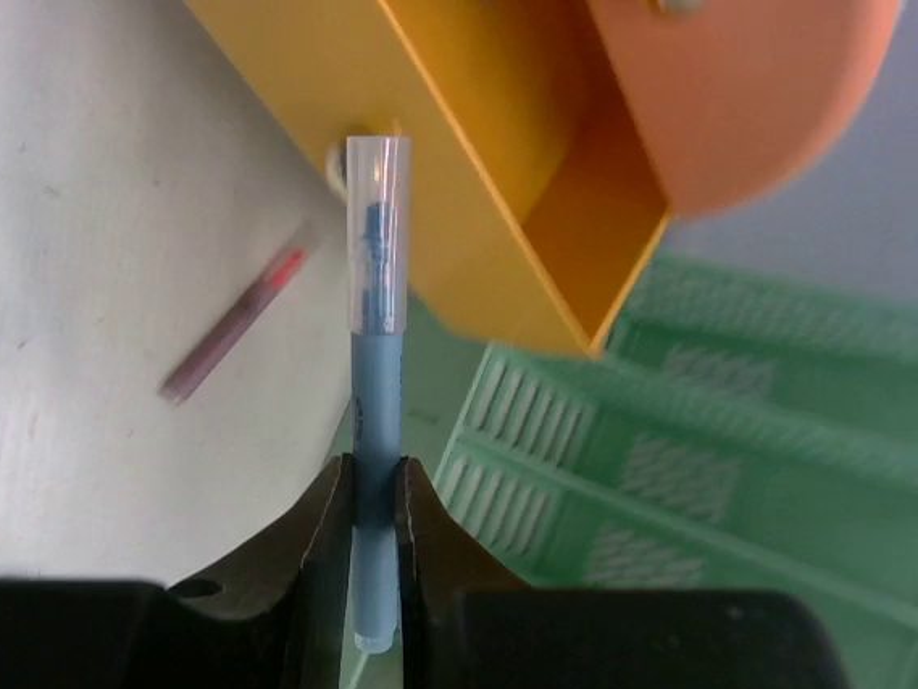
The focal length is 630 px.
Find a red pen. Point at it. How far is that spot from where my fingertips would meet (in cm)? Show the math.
Where the fingertips would meet: pixel (375, 467), depth ≈ 14.9 cm
Red pen: pixel (233, 331), depth ≈ 32.7 cm
Ahead = object depth - fingertip depth = 32.7 - 14.9 = 17.8 cm
Right of the fingertips ≈ -8.1 cm
Down from the fingertips ≈ -5.0 cm
Straight-line distance = sqrt(ahead^2 + right^2 + down^2) = sqrt(17.8^2 + (-8.1)^2 + (-5.0)^2) = 20.2 cm
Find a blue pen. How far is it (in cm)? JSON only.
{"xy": [373, 379], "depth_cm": 13.7}
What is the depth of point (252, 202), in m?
0.33
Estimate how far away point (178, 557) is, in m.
0.34
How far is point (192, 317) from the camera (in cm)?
31.8
